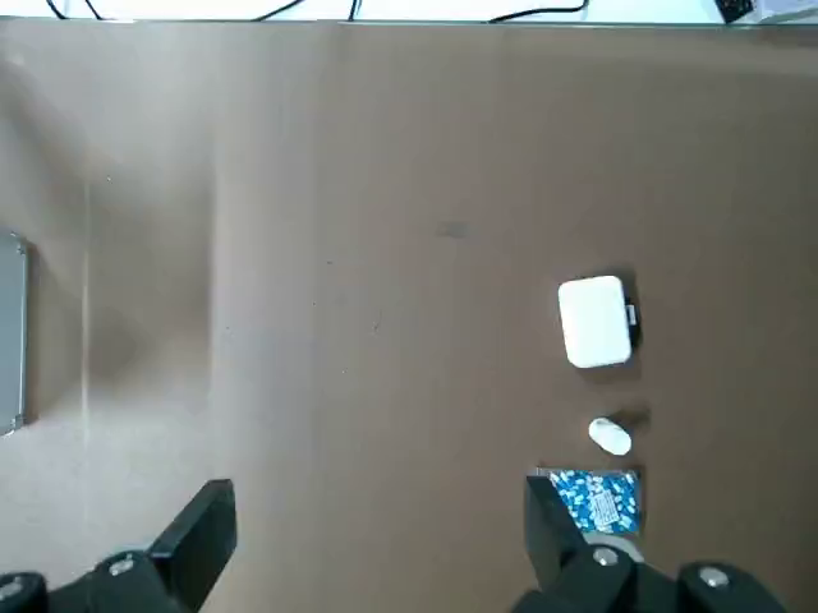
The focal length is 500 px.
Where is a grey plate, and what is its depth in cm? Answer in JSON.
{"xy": [13, 245], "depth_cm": 60.1}
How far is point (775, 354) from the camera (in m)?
0.638
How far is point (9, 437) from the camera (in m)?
0.635
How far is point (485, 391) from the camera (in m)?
0.637
